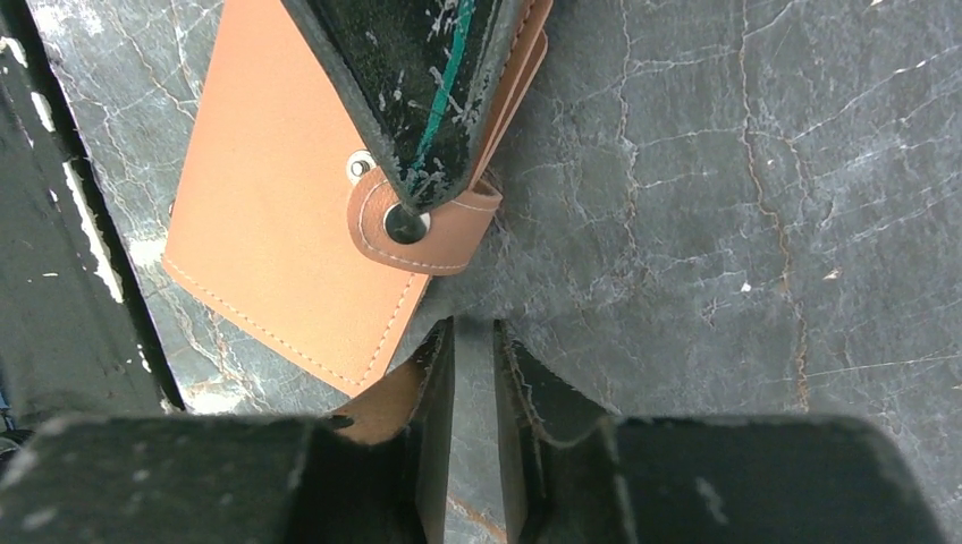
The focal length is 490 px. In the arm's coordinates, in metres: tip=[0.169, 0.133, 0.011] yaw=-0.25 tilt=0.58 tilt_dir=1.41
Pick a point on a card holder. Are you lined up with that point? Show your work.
Card holder: pixel (262, 255)
Going straight down, the gripper lands at: (474, 319)
Error right in the image ~ -0.055 m
Error up in the image ~ 0.026 m
Image right, in the arm's axes = (cos(yaw), sin(yaw)) = (cos(-0.25), sin(-0.25)) = (0.969, -0.247)
Image up, in the arm's axes = (-sin(yaw), cos(yaw)) = (0.247, 0.969)
Move = error right * image right + error up * image up = -0.055 * (0.969, -0.247) + 0.026 * (0.247, 0.969) = (-0.047, 0.039) m
New position = tip + move = (0.169, 0.133) + (-0.047, 0.039) = (0.122, 0.172) m
Distance to move = sqrt((-0.047)**2 + 0.039**2) = 0.061 m
Lined up (within 0.02 m)? 0.061 >= 0.02, so no
